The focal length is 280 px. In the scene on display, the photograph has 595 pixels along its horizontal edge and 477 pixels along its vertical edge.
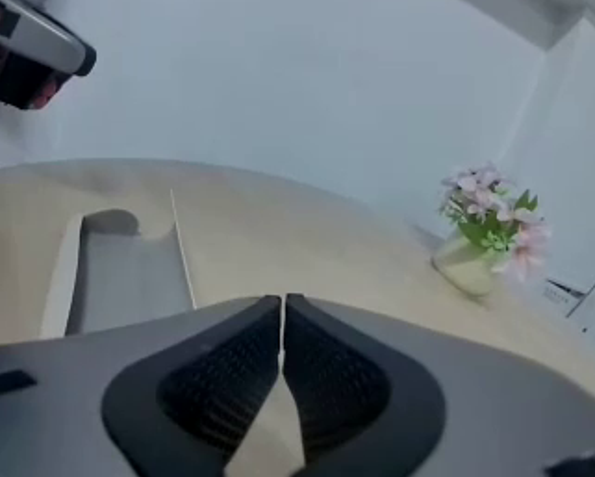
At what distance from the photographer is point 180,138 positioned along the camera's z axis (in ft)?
2.62

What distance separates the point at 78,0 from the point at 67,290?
3.637 feet

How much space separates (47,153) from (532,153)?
1.73m

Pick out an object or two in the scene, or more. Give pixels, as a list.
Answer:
- case (126,270)

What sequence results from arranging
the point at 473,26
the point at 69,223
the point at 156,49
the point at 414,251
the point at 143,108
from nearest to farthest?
the point at 69,223, the point at 414,251, the point at 473,26, the point at 156,49, the point at 143,108

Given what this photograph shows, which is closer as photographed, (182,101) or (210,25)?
(210,25)

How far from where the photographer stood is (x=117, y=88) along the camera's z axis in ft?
2.39

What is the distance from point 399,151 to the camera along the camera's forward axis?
0.77m

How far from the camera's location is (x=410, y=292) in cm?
35.5

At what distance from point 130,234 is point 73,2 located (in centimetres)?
105.8

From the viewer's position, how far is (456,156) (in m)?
0.76

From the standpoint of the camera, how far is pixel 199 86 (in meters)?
0.71

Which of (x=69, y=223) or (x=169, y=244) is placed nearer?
(x=69, y=223)

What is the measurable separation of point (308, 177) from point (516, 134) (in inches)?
26.16

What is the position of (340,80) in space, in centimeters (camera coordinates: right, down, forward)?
(12.2, -42.6, 67.7)

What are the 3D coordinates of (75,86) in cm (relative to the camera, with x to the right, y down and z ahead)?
(-81.3, -49.6, 73.4)

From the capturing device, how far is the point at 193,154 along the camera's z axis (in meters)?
0.82

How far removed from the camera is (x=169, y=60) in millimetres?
676
